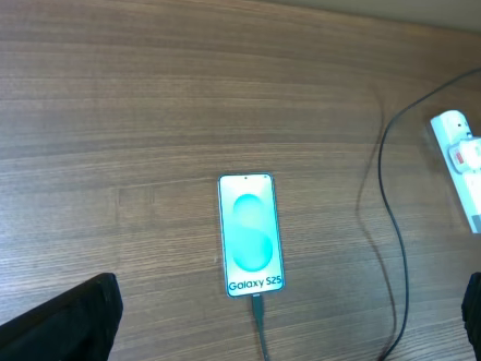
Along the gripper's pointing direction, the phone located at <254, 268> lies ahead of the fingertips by 25.7 cm.
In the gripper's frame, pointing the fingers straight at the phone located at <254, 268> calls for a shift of 4.9 cm to the left and 22.5 cm down.
